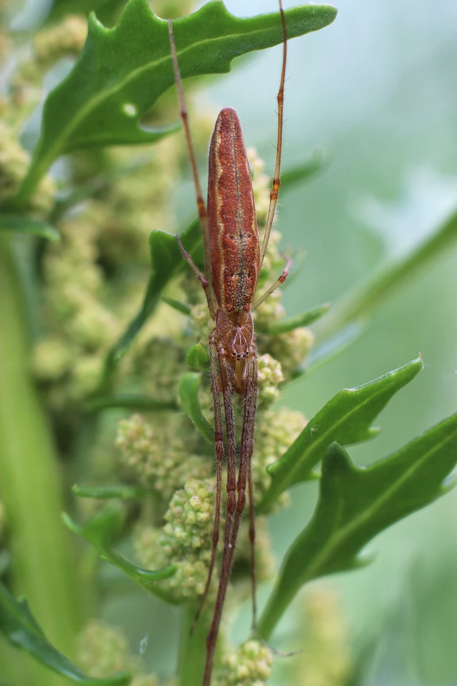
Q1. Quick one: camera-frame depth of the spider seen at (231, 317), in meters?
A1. 0.051 meters.

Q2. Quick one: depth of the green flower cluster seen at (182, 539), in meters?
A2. 0.040 meters.

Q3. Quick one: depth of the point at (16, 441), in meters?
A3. 0.050 meters.

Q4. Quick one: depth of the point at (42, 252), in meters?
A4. 0.053 meters.

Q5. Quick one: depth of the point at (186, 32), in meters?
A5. 0.040 meters.

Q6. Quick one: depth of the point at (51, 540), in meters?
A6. 0.049 meters.

